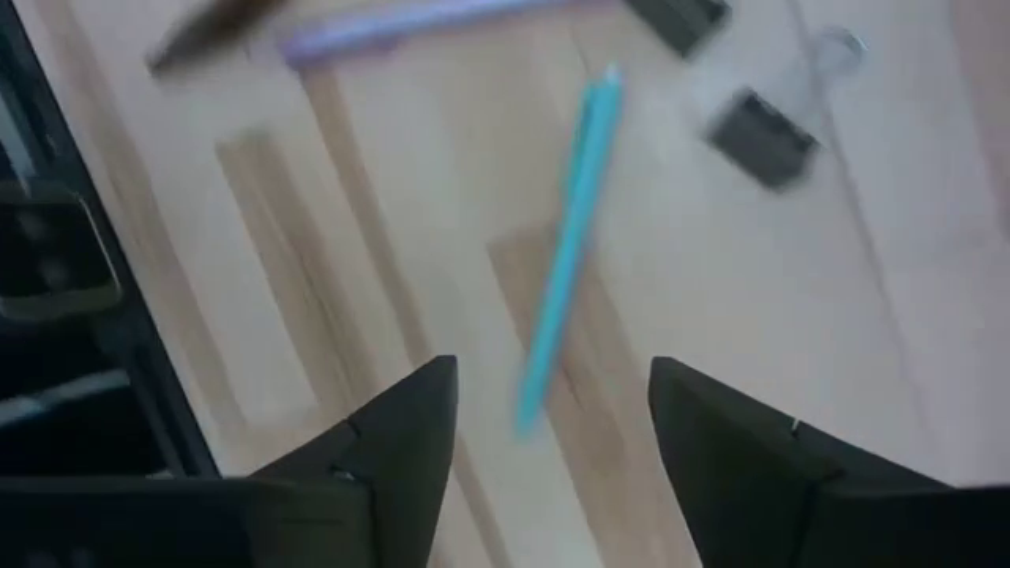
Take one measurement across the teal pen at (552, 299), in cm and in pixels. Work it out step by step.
Actual size ≈ 14.2 cm
Endpoints: (519, 432), (610, 68)
Apparent size = √((610 - 519)² + (432 - 68)²) = 375 px
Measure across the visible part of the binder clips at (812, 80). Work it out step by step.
Actual size ≈ 6.1 cm
Endpoints: (743, 169), (851, 31)
Apparent size = √((851 - 743)² + (169 - 31)²) = 175 px
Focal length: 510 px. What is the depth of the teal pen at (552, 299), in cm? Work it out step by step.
Depth = focal length × actual size / apparent size = 510 × 14.2 / 375 = 19.3 cm
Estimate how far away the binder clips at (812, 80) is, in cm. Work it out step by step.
Depth = focal length × actual size / apparent size = 510 × 6.1 / 175 = 17.8 cm
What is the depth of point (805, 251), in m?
0.19
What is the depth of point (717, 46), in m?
0.18
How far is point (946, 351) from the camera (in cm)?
18.6
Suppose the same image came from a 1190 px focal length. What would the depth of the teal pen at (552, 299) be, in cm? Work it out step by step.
Depth = focal length × actual size / apparent size = 1190 × 14.2 / 375 = 45.1 cm
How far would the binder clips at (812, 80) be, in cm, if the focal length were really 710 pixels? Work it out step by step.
Depth = focal length × actual size / apparent size = 710 × 6.1 / 175 = 24.7 cm
